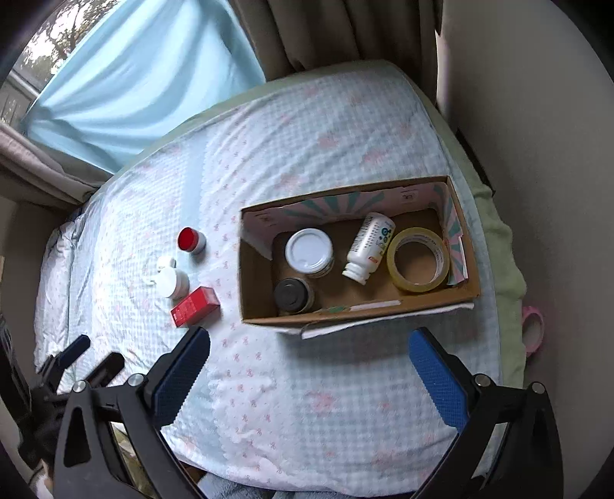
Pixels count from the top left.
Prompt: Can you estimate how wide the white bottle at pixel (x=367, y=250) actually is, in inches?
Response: Approx. 1.9 in

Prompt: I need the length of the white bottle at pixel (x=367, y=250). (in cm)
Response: Approx. 10.6 cm

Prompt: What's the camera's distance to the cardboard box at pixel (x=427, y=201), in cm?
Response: Approx. 32.3 cm

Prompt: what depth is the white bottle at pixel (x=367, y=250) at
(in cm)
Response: Approx. 32.8 cm

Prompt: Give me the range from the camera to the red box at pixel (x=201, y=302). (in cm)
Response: Approx. 40.8 cm

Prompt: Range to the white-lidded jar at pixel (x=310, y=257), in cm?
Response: Approx. 34.4 cm

